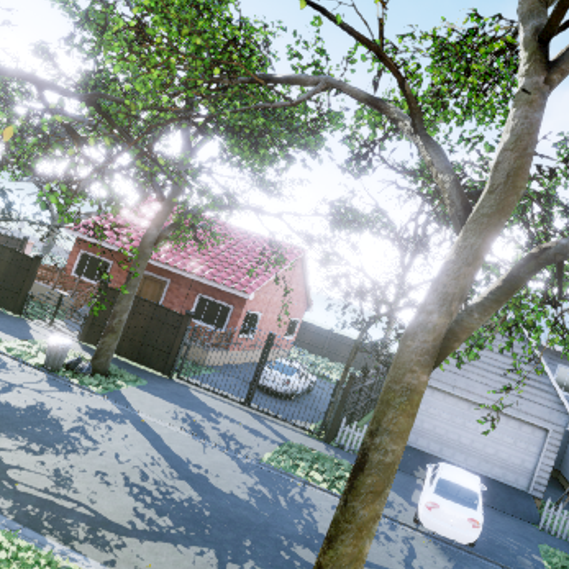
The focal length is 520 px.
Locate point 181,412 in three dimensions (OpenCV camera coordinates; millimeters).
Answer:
(-3068, 4069, 17428)

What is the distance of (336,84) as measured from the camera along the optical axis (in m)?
8.68

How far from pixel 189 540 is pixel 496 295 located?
7.58 m

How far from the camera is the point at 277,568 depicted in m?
9.84

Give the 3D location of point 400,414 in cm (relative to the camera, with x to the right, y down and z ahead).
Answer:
(126, 137, 539)

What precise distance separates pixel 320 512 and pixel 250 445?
393 centimetres

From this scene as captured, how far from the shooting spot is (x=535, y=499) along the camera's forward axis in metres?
17.8

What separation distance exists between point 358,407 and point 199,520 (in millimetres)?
12376

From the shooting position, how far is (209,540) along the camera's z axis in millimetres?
10204

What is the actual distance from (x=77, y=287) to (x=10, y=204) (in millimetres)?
9624

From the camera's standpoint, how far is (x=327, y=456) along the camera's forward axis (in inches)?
677

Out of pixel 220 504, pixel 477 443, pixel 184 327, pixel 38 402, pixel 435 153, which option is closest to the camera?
pixel 435 153

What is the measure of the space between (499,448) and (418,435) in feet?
9.98

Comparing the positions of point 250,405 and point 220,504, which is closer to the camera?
point 220,504

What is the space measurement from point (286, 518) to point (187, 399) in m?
7.81

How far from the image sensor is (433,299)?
5400mm

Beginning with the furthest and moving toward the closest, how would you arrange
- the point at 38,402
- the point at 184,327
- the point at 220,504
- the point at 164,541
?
the point at 184,327 > the point at 38,402 > the point at 220,504 > the point at 164,541

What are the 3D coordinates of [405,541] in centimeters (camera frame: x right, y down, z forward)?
(306, 636, 1254)

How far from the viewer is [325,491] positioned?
14413 mm

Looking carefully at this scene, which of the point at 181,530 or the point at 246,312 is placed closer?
the point at 181,530

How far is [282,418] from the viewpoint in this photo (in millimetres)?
19405

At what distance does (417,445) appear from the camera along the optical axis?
1951cm

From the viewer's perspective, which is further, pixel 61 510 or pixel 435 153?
pixel 61 510
